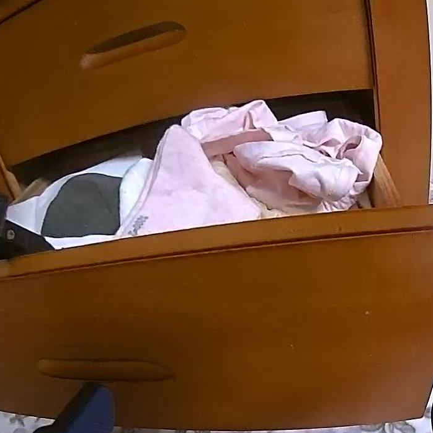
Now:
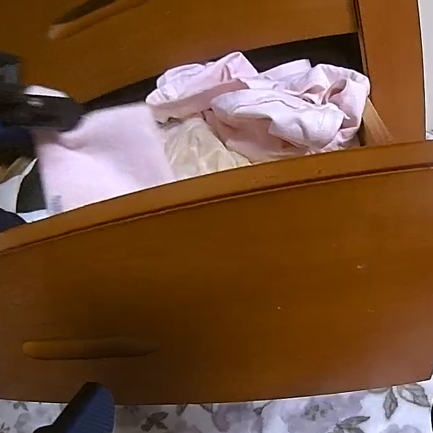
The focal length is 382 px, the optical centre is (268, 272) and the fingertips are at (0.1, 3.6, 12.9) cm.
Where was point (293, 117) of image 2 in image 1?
[312, 171]
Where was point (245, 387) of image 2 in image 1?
[248, 416]
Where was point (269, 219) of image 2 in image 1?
[290, 268]
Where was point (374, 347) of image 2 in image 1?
[372, 387]
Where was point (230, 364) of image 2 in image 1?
[234, 394]
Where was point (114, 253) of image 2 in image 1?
[141, 286]
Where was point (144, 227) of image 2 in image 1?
[175, 266]
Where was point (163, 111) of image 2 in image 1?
[187, 151]
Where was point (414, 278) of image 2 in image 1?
[414, 327]
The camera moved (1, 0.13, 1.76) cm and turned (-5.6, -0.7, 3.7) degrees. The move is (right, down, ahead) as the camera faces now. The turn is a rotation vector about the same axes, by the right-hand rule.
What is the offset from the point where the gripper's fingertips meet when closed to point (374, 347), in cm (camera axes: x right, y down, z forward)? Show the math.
Same point in image 1: (372, 387)
Lens distortion: too large to triangulate
Estimated depth ≈ 18.2 cm
Right of the camera ≈ 5.2 cm
Down from the camera ≈ 3.7 cm
From the fingertips = (right, down, depth) - fingertips = (5.2, 3.7, 18.2) - (0.1, 3.6, 12.9) = (5.1, 0.1, 5.3) cm
Between the fingers? no
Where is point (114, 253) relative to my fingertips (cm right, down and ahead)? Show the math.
Same point in image 1: (141, 286)
Lens distortion: too large to triangulate
Estimated depth ≈ 14.0 cm
Right of the camera ≈ -6.0 cm
Down from the camera ≈ -0.7 cm
From the fingertips = (right, down, depth) - fingertips = (-6.0, -0.7, 14.0) - (0.1, 3.6, 12.9) = (-6.1, -4.3, 1.1) cm
Between the fingers? no
